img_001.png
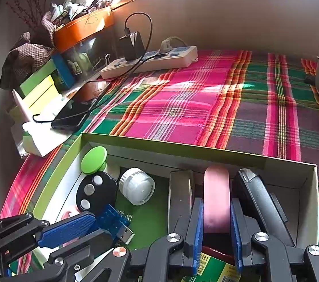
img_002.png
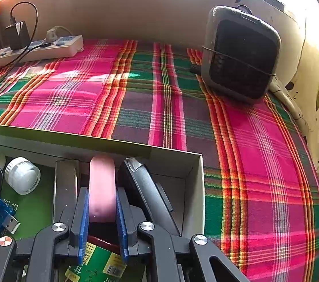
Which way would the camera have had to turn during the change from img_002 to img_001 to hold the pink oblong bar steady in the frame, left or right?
right
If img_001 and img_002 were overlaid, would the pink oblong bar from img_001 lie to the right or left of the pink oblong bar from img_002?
right
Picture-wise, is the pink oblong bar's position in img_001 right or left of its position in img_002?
right
